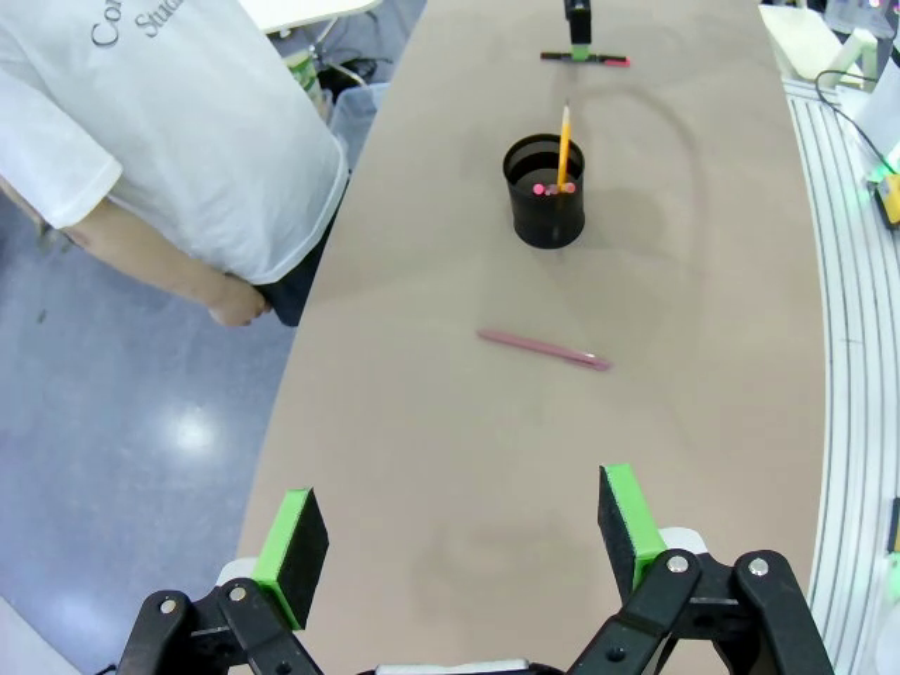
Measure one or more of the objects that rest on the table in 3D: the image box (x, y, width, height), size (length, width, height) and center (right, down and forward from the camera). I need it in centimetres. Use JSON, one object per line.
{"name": "black pen holder", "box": [502, 134, 83, 115], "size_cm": [9.3, 8.1, 10.7], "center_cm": [10.4, -15.6, 52.6]}

